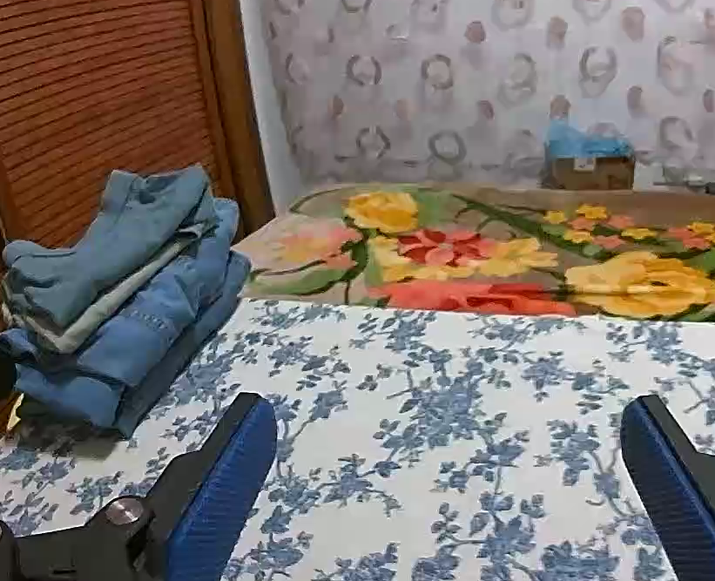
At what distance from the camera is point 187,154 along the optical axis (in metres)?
1.234

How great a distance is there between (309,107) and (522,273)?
4.802 ft

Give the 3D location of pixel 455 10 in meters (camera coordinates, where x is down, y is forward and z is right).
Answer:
(-1.037, 1.791, 0.334)

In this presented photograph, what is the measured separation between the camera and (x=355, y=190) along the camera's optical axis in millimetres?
1617

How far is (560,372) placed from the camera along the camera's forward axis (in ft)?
1.417

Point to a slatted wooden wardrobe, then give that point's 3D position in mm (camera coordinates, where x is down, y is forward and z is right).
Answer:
(18, 16), at (-467, 742, -634)

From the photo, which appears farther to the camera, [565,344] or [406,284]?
[406,284]

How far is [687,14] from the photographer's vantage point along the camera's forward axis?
57.72 inches

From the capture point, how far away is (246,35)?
213.9 centimetres

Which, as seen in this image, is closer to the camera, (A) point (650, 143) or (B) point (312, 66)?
(A) point (650, 143)

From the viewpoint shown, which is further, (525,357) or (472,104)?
(472,104)

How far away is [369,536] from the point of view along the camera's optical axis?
0.334m

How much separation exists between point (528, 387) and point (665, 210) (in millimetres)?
1075

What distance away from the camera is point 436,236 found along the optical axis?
4.211 ft

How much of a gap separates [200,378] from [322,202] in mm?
1092

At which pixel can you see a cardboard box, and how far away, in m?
[589,168], 1.667 m

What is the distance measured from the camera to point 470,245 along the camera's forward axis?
1.220 meters

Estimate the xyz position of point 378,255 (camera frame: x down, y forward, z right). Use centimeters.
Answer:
(-7.9, 123.4, 4.7)

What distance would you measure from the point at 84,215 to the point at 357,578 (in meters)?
0.911
